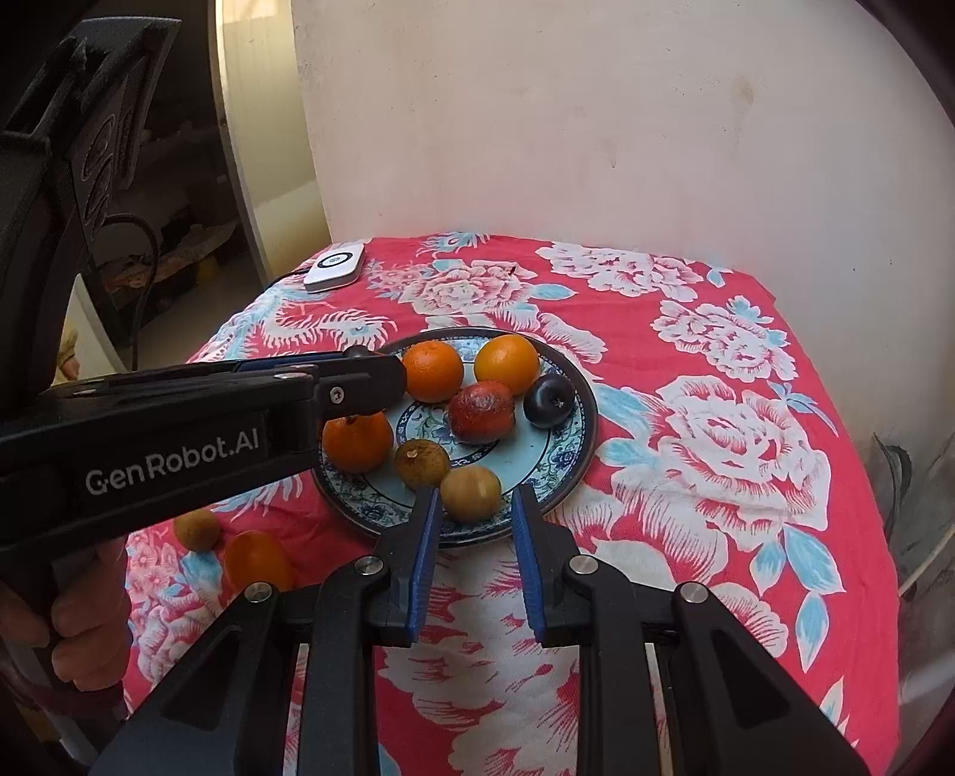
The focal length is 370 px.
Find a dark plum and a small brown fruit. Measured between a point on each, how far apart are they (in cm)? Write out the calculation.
Dark plum: pixel (548, 399), depth: about 17.3 cm
Small brown fruit: pixel (421, 462), depth: about 15.3 cm
Gap in the image plane: about 6.3 cm
Depth gap = 17.3 - 15.3 = 2.0 cm
Straight-line distance = sqrt(gap in the image plane^2 + depth gap^2) = sqrt(6.3^2 + 2.0^2) = 6.6 cm
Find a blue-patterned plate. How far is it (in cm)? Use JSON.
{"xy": [587, 417], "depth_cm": 17.4}
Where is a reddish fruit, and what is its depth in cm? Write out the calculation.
Location: (481, 412)
Opposite edges: (447, 416), (514, 410)
Apparent span = sqrt((514 - 447)^2 + (416 - 410)^2) = 67 px
Real span: about 3.1 cm
Depth = focal length * real span / apparent span = 370 * 3.1 / 67 = 17.1 cm
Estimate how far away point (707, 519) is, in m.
0.139
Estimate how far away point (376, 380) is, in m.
0.116
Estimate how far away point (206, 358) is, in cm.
27.6
